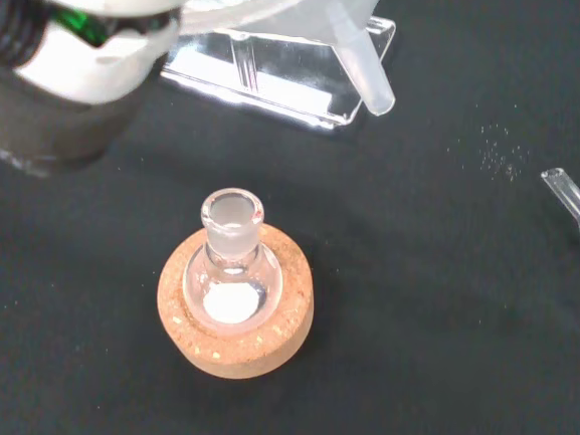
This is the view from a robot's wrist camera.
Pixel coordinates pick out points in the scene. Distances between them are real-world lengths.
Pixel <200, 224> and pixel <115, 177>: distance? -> 2.6 in
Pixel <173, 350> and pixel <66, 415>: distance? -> 2.3 in
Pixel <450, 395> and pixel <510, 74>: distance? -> 8.7 in
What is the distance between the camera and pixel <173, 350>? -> 12.7 in
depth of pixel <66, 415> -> 12.2 in
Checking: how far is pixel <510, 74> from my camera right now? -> 16.1 in
